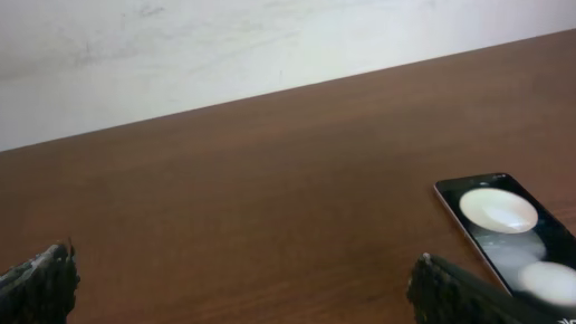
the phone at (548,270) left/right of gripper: right
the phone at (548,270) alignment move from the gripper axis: 21.3 centimeters right, 12.3 centimeters down
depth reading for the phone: 25.6 centimeters
